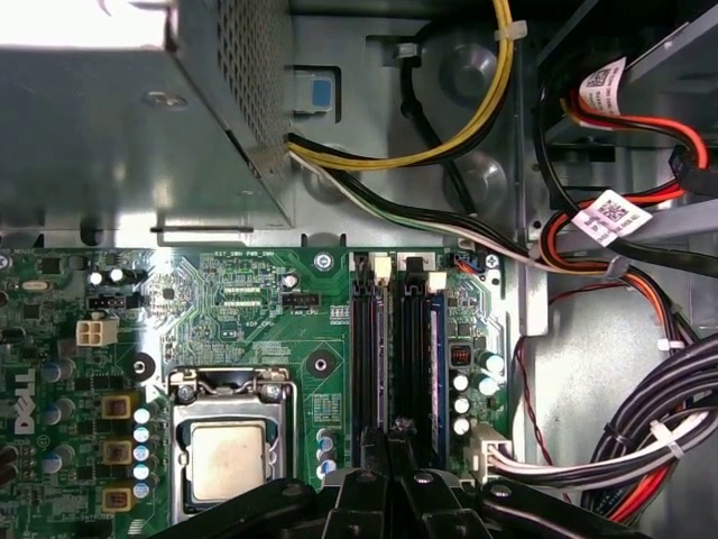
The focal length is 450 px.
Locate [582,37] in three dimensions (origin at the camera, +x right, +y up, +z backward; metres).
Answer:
(0.084, 0.089, -0.164)

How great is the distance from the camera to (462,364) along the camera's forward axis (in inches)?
7.28

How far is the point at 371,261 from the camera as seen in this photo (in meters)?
0.188

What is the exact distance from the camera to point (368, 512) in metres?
0.084

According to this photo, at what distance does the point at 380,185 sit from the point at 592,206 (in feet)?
0.322

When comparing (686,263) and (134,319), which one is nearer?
(686,263)

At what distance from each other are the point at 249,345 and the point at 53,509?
4.08 inches

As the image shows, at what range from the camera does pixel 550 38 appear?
202 mm

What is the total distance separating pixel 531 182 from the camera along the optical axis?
0.202 m

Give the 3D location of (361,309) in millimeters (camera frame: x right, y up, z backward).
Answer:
(2, -14, -187)

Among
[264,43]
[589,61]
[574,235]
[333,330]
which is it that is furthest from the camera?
[333,330]

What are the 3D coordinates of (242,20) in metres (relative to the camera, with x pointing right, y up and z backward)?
(-0.023, 0.050, -0.087)

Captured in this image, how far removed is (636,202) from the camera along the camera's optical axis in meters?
0.139

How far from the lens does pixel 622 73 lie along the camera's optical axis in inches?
5.28

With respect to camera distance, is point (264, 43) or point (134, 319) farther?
point (134, 319)

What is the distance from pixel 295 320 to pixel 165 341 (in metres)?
0.055

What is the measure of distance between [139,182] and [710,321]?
0.184 meters

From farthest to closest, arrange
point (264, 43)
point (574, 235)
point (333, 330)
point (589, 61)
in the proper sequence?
point (333, 330)
point (574, 235)
point (589, 61)
point (264, 43)

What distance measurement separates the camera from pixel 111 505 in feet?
0.577

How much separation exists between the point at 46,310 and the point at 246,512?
0.479 ft

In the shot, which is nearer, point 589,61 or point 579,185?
point 589,61

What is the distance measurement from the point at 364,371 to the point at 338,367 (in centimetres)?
1.1

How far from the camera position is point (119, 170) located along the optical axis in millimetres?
98
